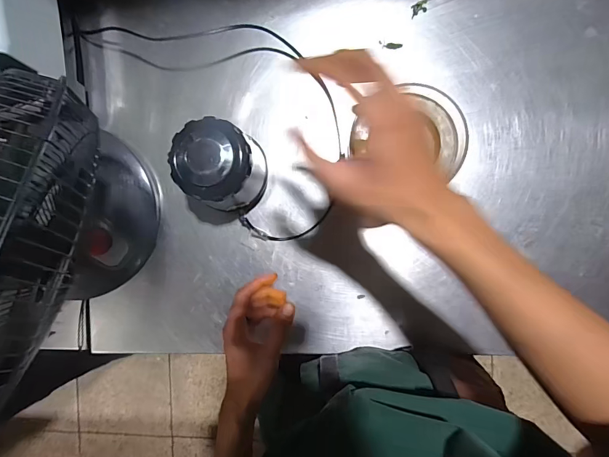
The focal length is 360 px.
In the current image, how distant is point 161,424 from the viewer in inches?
56.13

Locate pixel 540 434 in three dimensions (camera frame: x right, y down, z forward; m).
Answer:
(0.205, 0.181, 0.340)

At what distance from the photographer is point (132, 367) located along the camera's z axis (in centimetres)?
143.9

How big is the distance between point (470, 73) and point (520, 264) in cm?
36.7

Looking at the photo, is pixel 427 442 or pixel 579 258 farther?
pixel 579 258

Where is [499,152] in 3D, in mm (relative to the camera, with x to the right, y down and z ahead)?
(269, -107, 538)

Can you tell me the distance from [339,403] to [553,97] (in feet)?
1.627

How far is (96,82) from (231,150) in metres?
0.331

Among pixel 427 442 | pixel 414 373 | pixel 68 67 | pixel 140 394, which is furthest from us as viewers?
pixel 140 394

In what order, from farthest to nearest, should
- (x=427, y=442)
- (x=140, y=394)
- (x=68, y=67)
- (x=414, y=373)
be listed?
(x=140, y=394) → (x=68, y=67) → (x=414, y=373) → (x=427, y=442)

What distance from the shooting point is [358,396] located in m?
0.351

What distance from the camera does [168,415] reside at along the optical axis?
142.8 centimetres

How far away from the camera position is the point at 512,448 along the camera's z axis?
32.6 centimetres

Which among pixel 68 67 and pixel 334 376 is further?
pixel 68 67

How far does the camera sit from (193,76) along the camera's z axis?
0.550m

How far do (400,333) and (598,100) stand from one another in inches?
16.41

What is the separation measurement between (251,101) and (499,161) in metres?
0.365

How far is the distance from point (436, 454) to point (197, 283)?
0.385 m

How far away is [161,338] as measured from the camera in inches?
22.02

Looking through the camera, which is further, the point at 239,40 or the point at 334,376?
the point at 239,40

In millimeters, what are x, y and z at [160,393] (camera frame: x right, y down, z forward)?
(-591, 670, 1421)

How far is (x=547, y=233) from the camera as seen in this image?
21.21 inches

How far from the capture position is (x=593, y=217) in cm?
53.7
